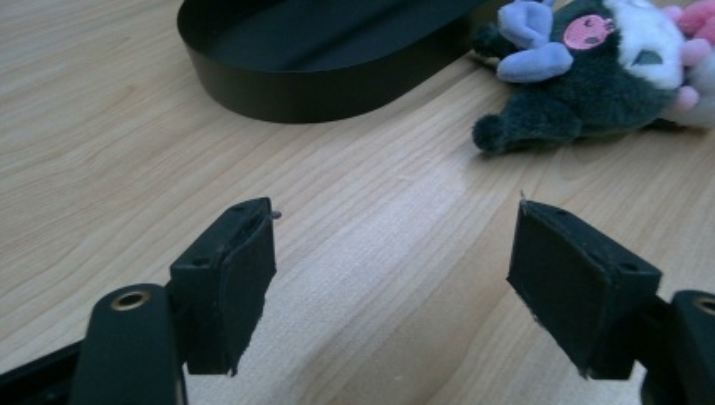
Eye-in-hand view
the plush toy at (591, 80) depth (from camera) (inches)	5.8
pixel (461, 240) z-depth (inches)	5.8
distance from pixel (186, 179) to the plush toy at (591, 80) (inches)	7.2
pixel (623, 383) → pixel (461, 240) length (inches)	2.6
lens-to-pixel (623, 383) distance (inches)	3.8
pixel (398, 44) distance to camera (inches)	9.1
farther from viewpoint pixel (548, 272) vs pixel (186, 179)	pixel (186, 179)
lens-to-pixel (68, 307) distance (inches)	5.3
